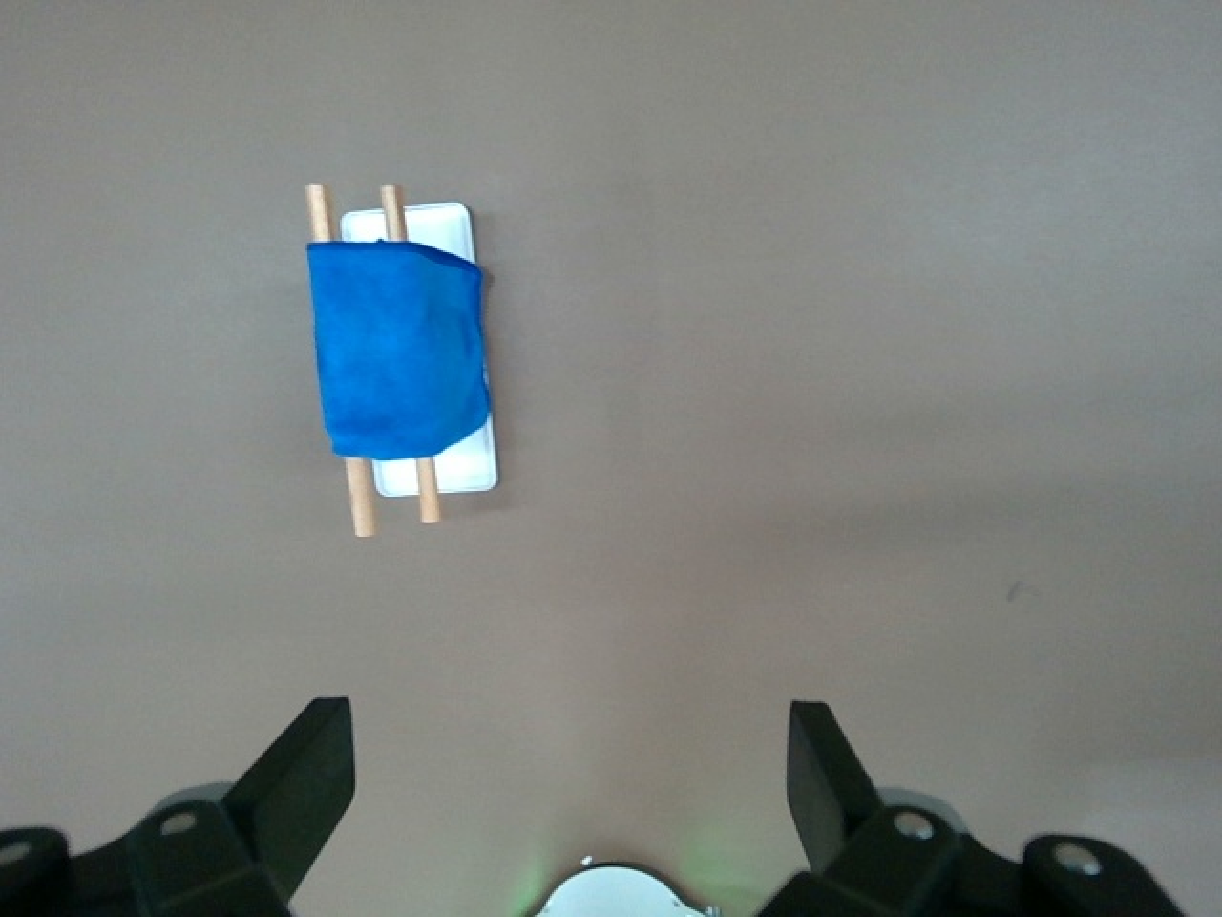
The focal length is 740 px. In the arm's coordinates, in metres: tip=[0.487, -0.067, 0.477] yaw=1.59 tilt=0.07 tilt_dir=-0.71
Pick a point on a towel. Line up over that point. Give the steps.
Towel: pixel (396, 304)
Going straight down, the gripper lands at: (633, 458)
Offset right in the image: about -0.159 m
Offset up in the image: about 0.126 m
Image right, in the arm's axes = (cos(yaw), sin(yaw)) = (cos(1.59), sin(1.59)) = (-0.019, 1.000)
Image up, in the arm's axes = (-sin(yaw), cos(yaw)) = (-1.000, -0.019)
Move = offset right * image right + offset up * image up = -0.159 * (-0.019, 1.000) + 0.126 * (-1.000, -0.019) = (-0.123, -0.161) m
Goal = tip + move = (0.487, -0.067) + (-0.123, -0.161) = (0.364, -0.228) m
Distance to move = sqrt((-0.123)^2 + (-0.161)^2) = 0.203 m
Lined up already (within 0.02 m)? 0.203 >= 0.02, so no
